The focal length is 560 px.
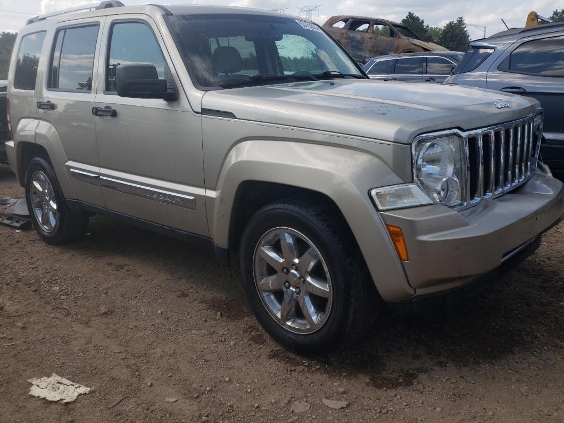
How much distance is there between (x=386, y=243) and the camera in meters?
2.47

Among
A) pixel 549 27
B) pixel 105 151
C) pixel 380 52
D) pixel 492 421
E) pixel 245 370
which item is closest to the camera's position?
pixel 492 421

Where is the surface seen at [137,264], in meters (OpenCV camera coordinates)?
(-1.19, 0.44, 4.59)

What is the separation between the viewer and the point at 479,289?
108 inches

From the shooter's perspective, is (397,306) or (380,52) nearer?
(397,306)

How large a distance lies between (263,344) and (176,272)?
1.40 m

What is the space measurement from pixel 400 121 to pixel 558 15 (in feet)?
183

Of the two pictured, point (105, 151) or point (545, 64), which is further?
point (545, 64)

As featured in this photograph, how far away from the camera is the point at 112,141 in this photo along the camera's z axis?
395 cm

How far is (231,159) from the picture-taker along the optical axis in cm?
310

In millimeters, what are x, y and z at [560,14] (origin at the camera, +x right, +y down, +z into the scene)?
(24862, -17572, 49295)

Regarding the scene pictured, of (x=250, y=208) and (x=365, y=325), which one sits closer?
(x=365, y=325)

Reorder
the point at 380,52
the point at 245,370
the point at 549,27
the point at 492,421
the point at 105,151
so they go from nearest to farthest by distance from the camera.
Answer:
1. the point at 492,421
2. the point at 245,370
3. the point at 105,151
4. the point at 549,27
5. the point at 380,52

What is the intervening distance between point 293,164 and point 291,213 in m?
0.25

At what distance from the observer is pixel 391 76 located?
37.3 ft

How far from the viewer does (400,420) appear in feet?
8.15

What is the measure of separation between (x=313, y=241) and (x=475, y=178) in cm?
85

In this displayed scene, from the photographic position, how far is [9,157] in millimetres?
5504

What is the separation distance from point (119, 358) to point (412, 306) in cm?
162

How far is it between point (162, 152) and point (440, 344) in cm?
203

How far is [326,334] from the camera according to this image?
282cm

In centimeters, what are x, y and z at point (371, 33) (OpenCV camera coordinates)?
(254, -506, 1569)

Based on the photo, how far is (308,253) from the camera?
2830mm
